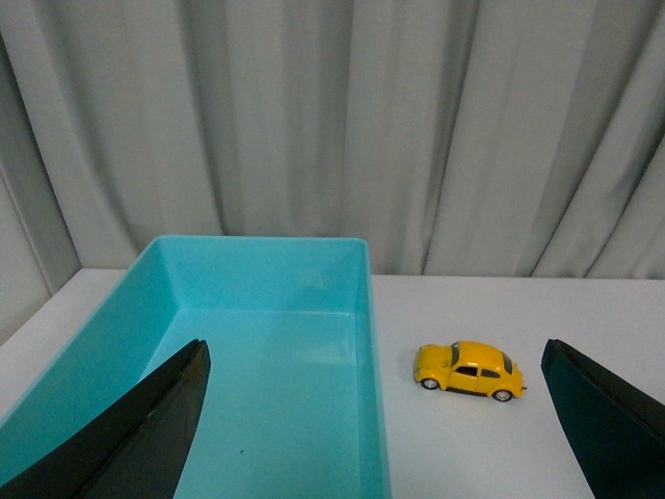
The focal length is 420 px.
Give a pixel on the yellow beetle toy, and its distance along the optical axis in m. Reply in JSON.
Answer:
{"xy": [471, 369], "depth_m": 0.395}

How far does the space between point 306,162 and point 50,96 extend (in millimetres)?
282

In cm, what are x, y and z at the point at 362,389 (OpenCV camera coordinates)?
(2.7, 12.0, 37.3)

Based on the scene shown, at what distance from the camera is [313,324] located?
48.6cm

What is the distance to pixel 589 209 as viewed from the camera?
0.516m

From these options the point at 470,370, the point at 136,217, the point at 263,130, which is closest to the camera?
the point at 470,370

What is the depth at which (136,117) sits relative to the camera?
471mm

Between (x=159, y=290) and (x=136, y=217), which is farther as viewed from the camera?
(x=136, y=217)

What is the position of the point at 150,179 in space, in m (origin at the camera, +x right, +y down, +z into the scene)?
(-0.227, -0.095, 0.516)

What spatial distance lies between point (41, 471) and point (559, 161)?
55.6 cm

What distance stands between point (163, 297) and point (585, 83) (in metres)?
0.525

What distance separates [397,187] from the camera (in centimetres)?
50.7

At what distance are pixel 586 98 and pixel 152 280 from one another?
0.519 m

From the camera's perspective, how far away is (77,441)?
6.6 cm

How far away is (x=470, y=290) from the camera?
0.553 m

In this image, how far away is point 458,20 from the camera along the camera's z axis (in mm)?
421

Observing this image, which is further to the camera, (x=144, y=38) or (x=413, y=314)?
(x=413, y=314)

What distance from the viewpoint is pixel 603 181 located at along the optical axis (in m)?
0.491
